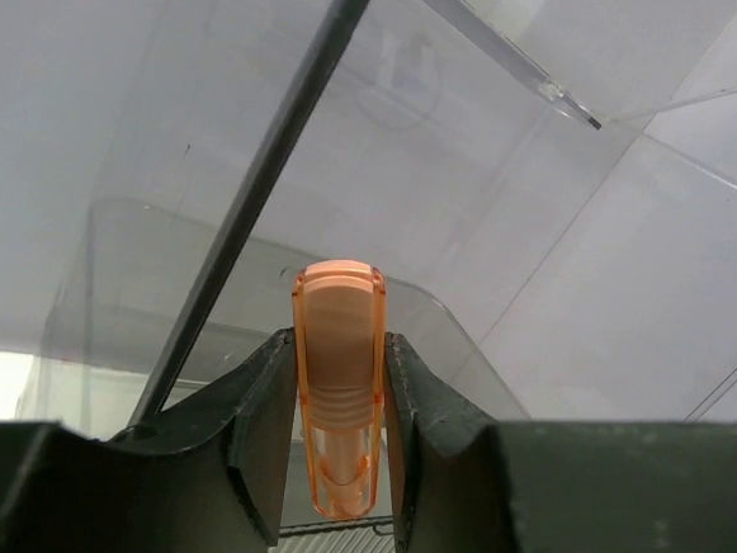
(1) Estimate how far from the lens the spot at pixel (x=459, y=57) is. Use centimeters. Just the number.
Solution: 37.9
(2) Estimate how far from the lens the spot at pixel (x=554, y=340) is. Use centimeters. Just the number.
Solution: 54.1
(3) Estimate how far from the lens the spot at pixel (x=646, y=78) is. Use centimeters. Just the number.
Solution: 47.2
